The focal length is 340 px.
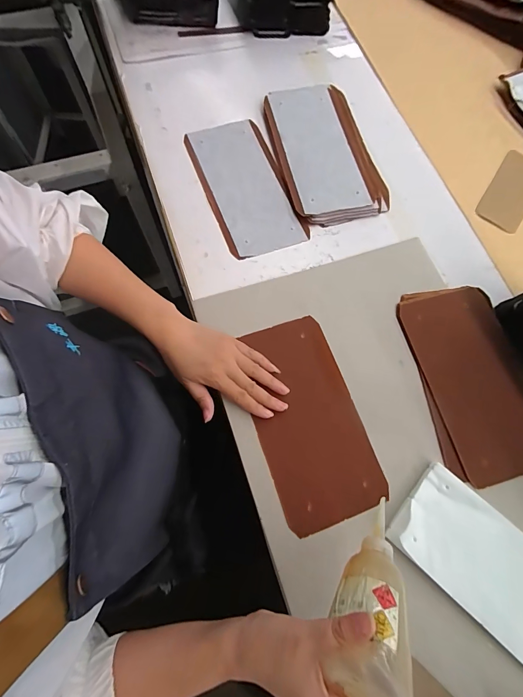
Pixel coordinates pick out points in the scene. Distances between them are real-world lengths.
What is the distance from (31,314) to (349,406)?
0.355 metres

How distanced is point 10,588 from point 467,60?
3.336 feet

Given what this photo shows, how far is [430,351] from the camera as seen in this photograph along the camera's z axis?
1.506ft

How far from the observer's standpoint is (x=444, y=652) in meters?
0.357

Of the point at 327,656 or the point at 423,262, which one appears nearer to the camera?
the point at 327,656

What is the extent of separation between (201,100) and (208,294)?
0.373m

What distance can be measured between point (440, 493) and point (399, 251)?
1.111 ft

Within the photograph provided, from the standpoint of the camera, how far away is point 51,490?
237mm

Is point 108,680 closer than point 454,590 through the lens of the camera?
Yes

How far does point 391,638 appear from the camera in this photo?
249mm

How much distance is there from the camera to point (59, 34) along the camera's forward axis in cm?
80.7

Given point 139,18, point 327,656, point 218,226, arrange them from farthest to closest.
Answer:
point 139,18 > point 218,226 > point 327,656

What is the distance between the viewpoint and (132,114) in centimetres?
54.2

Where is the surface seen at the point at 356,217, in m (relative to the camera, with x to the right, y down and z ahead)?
(0.148, -0.205, 0.524)

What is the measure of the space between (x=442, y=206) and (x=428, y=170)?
0.072 m

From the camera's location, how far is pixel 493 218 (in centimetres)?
53.8

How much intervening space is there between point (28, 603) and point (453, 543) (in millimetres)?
402

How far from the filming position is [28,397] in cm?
23.8

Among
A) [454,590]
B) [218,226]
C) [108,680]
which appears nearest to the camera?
[108,680]

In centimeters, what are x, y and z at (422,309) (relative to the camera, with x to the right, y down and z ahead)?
(22.6, -5.5, 46.9)

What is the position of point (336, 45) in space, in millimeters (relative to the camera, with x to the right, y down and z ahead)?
(143, -578, 641)

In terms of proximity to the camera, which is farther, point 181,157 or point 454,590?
point 181,157

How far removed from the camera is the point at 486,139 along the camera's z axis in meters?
0.594
